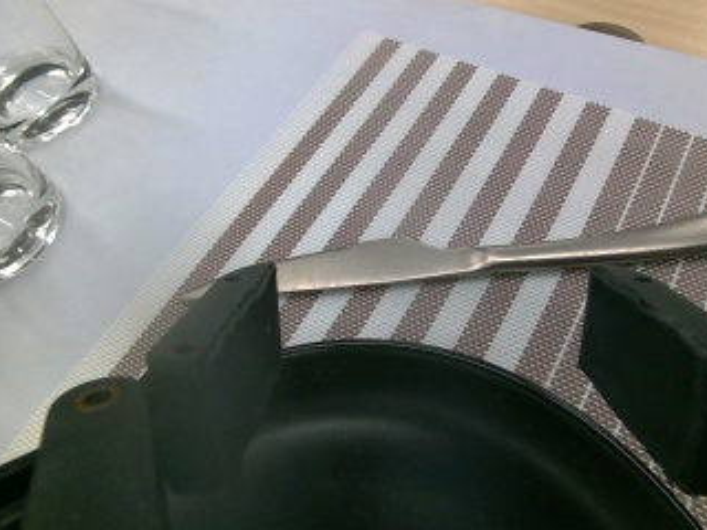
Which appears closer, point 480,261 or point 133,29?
point 480,261

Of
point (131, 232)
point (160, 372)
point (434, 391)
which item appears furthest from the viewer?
point (131, 232)

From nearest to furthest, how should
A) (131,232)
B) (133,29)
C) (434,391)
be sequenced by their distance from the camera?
(434,391), (131,232), (133,29)

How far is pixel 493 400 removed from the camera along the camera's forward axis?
5.58 inches

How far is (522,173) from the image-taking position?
0.670 ft

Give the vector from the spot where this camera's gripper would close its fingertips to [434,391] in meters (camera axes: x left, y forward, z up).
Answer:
(-0.008, 0.037, -0.033)

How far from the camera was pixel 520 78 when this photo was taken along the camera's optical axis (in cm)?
23.0

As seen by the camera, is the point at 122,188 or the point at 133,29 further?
the point at 133,29

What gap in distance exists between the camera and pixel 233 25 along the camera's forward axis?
0.954 ft

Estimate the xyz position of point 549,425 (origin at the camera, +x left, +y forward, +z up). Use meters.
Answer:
(-0.057, 0.135, -0.047)

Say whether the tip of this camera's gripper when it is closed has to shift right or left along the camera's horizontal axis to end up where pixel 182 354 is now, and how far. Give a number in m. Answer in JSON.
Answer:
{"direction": "left", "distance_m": 0.041}

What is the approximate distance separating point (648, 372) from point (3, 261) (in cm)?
26.1

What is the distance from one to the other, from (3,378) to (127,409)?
18.3 centimetres

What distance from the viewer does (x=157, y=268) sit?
0.712 ft

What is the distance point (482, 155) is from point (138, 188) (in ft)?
0.543

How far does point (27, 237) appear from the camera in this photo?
23.5cm

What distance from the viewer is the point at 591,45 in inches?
9.12

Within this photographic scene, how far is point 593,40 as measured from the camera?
0.233m

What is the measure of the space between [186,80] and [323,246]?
0.463ft

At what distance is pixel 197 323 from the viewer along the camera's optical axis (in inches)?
3.03

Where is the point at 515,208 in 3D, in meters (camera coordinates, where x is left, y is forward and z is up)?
(-0.068, 0.197, 0.024)

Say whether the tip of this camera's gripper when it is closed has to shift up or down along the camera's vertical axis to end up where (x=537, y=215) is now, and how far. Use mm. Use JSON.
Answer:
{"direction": "up", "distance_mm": 27}

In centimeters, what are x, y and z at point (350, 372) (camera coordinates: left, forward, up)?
(0.1, 15.4, -3.4)

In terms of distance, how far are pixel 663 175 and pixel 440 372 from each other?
132 millimetres

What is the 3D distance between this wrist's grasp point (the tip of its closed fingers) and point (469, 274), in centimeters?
8.0

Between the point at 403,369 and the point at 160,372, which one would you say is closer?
the point at 160,372

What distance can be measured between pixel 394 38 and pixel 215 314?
0.227m
